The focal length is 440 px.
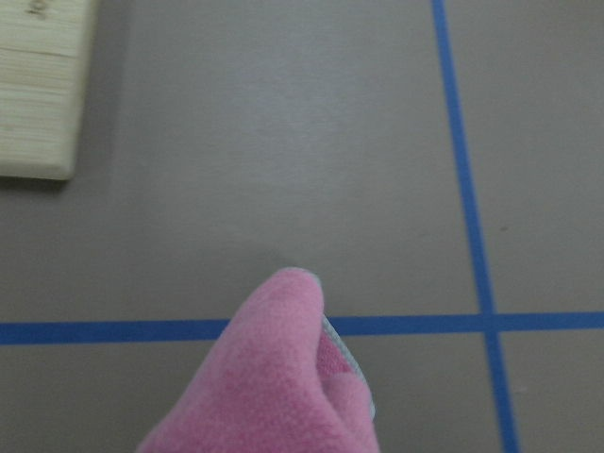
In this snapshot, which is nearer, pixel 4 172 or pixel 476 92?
pixel 4 172

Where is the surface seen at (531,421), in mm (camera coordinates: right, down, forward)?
(124, 107, 236)

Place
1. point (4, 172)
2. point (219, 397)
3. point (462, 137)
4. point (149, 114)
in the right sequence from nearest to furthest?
point (219, 397) < point (4, 172) < point (149, 114) < point (462, 137)

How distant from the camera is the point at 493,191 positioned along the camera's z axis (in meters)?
0.274

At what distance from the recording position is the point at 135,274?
219mm

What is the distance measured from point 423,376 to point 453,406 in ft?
0.072

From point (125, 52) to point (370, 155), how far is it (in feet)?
0.511

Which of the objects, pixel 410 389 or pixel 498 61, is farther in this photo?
pixel 498 61

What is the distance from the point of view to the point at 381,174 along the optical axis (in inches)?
10.34

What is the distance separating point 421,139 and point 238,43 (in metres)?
0.129

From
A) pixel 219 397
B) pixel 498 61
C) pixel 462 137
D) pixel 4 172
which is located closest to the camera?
pixel 219 397

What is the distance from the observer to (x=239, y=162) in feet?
0.811

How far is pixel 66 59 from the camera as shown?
22.8cm

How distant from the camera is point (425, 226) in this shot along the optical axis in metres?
0.258

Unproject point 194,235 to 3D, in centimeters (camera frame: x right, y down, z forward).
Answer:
(-5.7, 0.5, 23.1)

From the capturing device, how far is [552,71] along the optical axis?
1.030 ft

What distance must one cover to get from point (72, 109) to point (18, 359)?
0.407 ft

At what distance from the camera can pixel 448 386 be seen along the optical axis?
0.765ft

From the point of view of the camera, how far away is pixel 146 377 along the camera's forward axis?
207 mm

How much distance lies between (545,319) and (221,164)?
20.8cm

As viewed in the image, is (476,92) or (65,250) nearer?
(65,250)

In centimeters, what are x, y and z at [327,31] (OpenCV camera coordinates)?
(1.6, -12.7, 28.6)

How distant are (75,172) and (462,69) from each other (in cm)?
25.1
